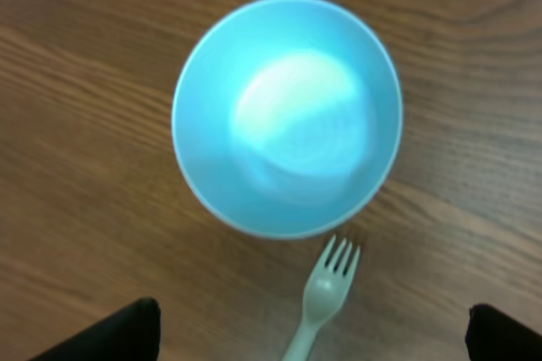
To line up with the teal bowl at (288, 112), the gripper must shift left.
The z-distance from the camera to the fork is 21 cm.
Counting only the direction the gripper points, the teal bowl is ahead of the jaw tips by 15 cm.
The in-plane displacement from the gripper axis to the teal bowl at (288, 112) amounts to 2 cm to the left and 2 cm up.
